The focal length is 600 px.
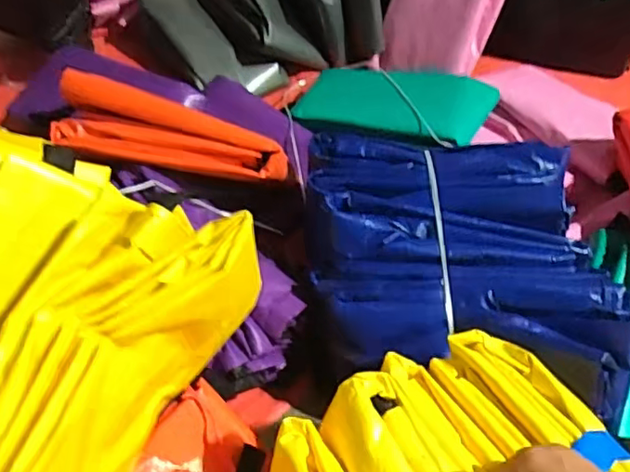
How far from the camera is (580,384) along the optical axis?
548 millimetres

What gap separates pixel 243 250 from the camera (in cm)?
50.1

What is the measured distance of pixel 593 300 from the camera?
2.023 ft

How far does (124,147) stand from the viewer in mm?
771

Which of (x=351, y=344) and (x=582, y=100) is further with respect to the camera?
(x=582, y=100)

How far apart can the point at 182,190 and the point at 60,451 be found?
0.430m

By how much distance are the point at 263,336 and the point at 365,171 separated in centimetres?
23.7

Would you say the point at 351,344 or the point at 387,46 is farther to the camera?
the point at 387,46

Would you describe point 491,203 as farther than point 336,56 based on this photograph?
No

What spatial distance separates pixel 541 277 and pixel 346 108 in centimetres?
45.8

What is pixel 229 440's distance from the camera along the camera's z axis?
1.962ft

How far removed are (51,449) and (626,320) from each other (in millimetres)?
530

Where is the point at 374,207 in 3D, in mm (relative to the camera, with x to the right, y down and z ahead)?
(71, -34, 709)

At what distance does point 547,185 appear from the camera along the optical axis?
715 mm

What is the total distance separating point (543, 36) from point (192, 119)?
0.757 meters

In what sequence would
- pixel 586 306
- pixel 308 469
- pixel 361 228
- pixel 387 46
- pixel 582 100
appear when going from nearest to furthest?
pixel 308 469, pixel 586 306, pixel 361 228, pixel 582 100, pixel 387 46

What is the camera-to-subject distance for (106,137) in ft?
2.537

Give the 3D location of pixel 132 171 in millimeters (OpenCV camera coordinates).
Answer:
(-237, -84, 773)

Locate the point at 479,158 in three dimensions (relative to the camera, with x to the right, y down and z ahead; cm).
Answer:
(20.7, -9.8, 75.1)

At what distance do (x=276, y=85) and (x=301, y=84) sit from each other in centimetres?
6.0

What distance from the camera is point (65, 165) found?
0.622 meters

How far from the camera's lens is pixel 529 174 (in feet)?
2.388

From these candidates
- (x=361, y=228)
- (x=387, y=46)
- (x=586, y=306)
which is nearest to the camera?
(x=586, y=306)
